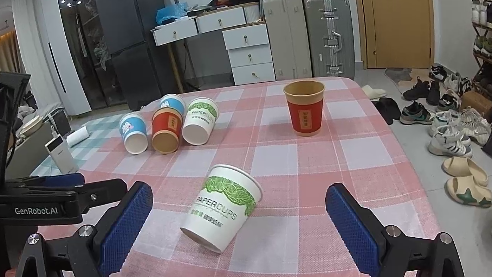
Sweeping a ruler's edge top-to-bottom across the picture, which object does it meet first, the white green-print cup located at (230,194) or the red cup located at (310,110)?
the red cup
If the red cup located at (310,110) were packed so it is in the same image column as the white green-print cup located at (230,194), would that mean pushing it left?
yes
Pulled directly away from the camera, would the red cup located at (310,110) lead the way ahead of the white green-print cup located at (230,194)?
yes
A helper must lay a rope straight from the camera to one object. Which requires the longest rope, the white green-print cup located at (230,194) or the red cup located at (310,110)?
the red cup
